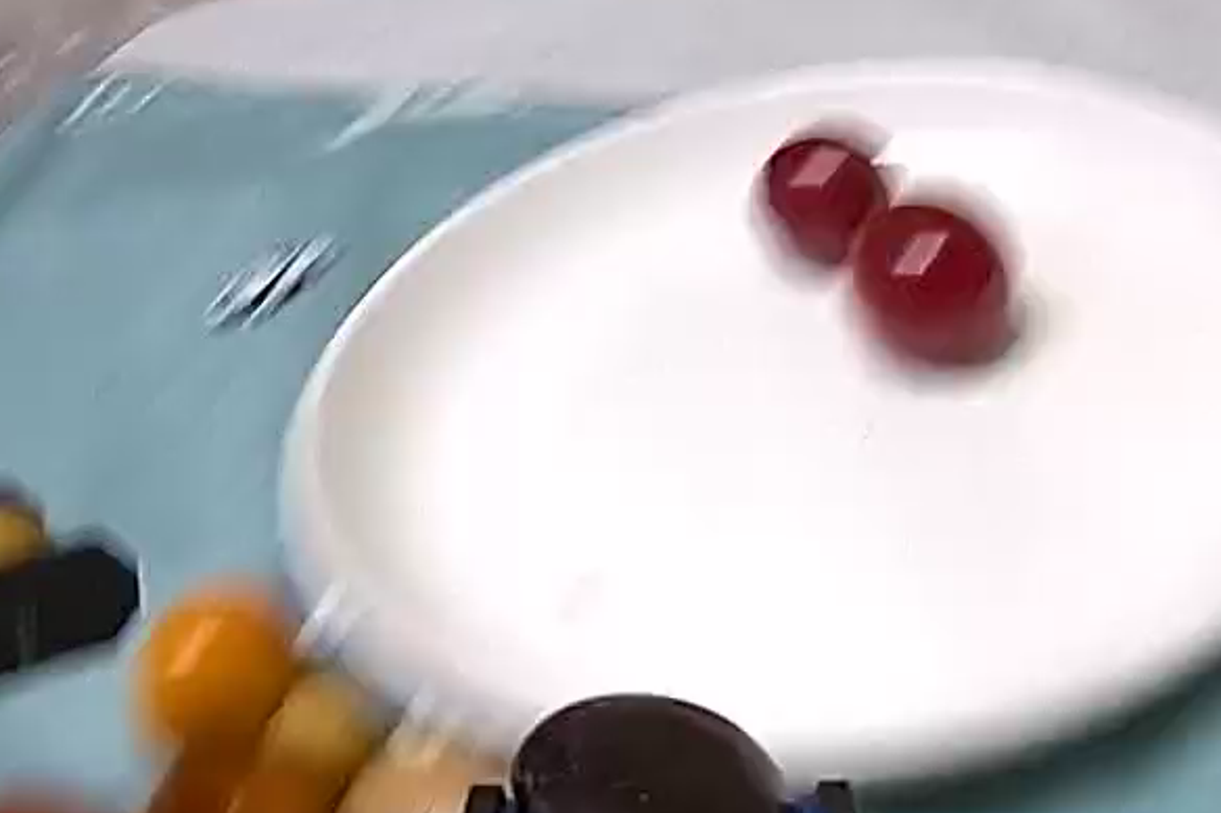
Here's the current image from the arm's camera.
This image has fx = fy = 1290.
The orange tomato at pixel 216,657 sits toward which compass direction, east or west, if this photo was taken with the camera level and looking south?
east
If this photo were turned upside down, which would then appear higher in it: the orange tomato at pixel 216,657 or the red fruit at pixel 935,281?
the orange tomato
Starting from the middle of the photo, should the arm slide left or right to avoid the orange tomato at pixel 216,657?
right
If y grows downward from the top of the photo, does the orange tomato at pixel 216,657 have a smaller y than the red fruit at pixel 935,281?
no
